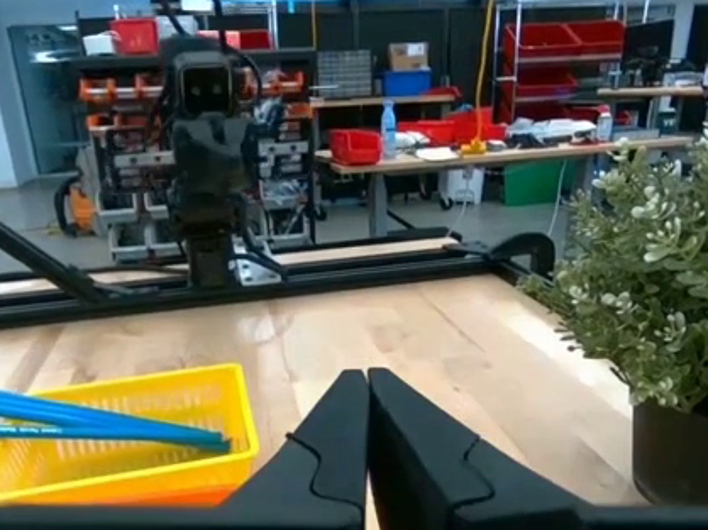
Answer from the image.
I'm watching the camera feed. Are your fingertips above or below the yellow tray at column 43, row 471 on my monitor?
above
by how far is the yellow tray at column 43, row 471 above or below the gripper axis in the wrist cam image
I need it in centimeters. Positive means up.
-18.1
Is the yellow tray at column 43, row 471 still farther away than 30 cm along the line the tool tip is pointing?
no
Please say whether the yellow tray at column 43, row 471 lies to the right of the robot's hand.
no
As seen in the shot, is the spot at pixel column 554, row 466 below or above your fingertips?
below
